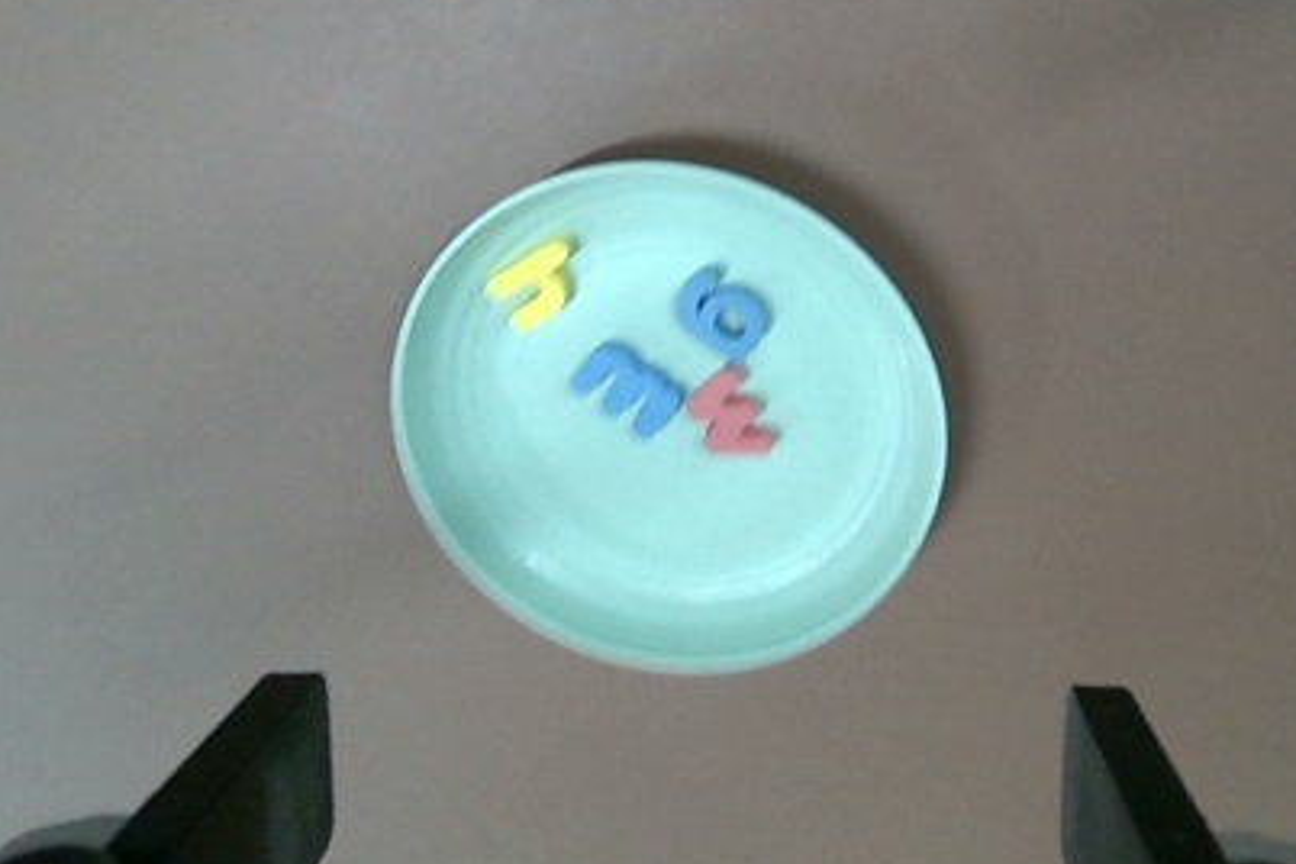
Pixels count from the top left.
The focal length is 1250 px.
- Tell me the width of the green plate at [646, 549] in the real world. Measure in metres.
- That'd be about 0.199 m.
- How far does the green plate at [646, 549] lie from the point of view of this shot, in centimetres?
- 48.5 cm, roughly.
